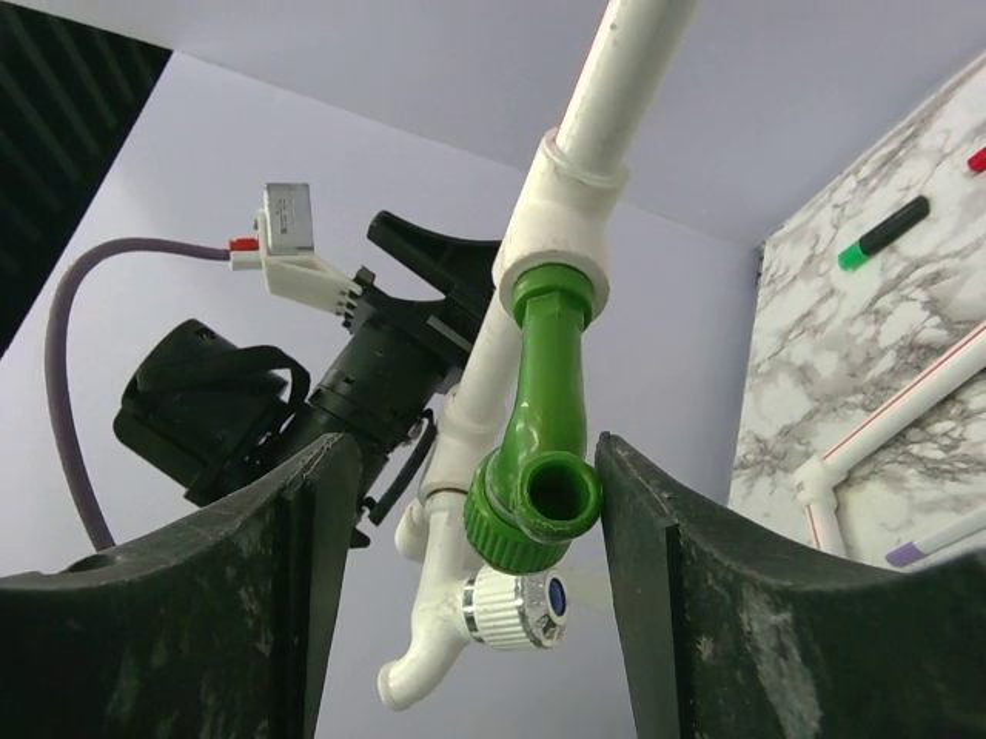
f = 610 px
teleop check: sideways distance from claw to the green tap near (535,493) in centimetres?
right 1.5
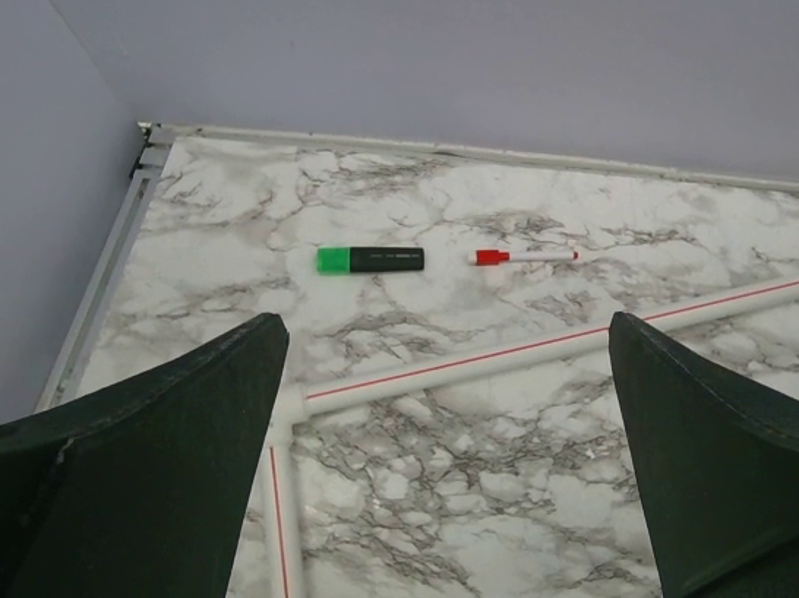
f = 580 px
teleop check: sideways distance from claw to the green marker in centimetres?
left 13.0
